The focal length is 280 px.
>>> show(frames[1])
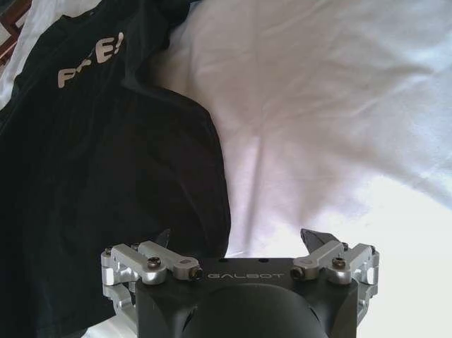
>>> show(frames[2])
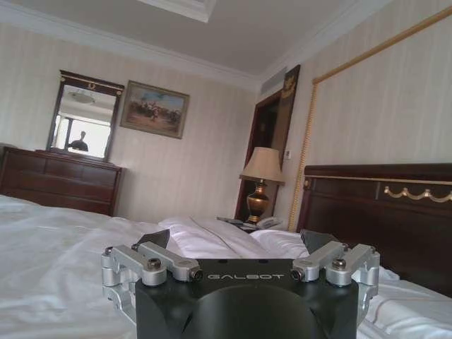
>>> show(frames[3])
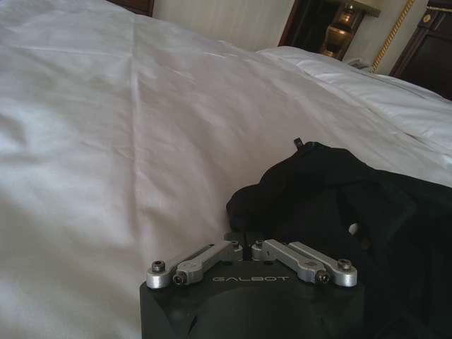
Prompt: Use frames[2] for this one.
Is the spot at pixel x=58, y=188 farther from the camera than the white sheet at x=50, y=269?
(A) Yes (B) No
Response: A

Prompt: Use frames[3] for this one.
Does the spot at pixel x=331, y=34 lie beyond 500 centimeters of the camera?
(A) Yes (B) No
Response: B

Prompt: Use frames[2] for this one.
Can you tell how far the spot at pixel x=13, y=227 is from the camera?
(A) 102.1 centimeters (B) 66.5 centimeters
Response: A

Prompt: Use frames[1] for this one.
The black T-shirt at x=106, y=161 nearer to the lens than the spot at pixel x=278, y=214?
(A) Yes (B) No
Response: B

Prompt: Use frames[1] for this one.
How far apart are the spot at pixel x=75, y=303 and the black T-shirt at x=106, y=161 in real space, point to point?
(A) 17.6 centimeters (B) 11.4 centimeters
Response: A

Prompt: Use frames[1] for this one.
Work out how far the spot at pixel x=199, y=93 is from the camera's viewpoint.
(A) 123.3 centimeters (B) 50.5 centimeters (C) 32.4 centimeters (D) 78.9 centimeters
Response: C

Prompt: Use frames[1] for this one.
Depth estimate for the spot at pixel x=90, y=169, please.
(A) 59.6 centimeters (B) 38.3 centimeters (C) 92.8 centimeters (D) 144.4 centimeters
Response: B

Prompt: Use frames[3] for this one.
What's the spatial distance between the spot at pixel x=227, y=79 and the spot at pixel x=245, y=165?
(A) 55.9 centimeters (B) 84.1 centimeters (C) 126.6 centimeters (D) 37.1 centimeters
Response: D

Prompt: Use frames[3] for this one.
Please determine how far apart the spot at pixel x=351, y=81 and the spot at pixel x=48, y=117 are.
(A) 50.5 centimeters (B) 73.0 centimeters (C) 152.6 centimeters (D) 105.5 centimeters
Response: D

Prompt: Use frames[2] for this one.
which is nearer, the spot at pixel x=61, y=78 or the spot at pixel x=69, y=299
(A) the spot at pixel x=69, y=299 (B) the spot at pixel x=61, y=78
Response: A

